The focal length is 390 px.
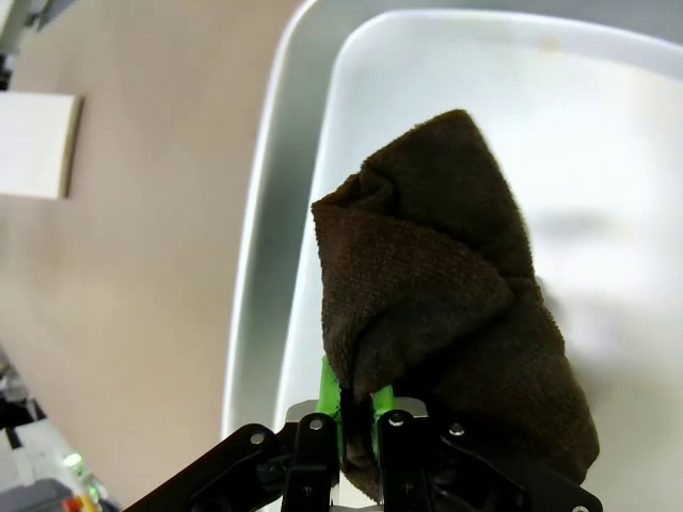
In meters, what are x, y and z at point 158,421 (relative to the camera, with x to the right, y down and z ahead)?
(-0.141, 0.122, 0.260)

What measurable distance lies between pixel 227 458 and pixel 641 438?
0.15m

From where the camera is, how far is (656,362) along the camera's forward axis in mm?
111

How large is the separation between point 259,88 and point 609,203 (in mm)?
180

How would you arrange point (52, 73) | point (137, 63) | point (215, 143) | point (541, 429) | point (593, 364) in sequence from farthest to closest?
point (52, 73), point (137, 63), point (215, 143), point (593, 364), point (541, 429)

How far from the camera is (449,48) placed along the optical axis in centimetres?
14.6

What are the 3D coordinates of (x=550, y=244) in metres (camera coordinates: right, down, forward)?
(0.079, -0.007, 0.133)

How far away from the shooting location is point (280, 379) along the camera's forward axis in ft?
0.63

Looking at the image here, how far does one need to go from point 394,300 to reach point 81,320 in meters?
0.34

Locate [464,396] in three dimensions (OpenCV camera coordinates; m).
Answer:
(0.039, 0.042, 0.114)

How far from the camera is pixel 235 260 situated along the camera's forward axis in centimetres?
20.8

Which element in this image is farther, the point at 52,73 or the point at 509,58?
the point at 52,73

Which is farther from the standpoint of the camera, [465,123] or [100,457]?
[100,457]

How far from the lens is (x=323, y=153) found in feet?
0.57

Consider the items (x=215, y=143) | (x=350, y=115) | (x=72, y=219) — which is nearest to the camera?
(x=350, y=115)

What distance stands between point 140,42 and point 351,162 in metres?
0.24

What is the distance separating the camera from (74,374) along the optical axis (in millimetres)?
343

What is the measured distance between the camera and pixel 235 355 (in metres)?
0.17

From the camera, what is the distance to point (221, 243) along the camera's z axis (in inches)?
8.38

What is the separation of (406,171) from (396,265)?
1.29 inches

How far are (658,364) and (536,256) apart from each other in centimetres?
6.9

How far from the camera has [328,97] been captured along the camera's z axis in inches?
6.77

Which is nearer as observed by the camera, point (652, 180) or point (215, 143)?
point (652, 180)
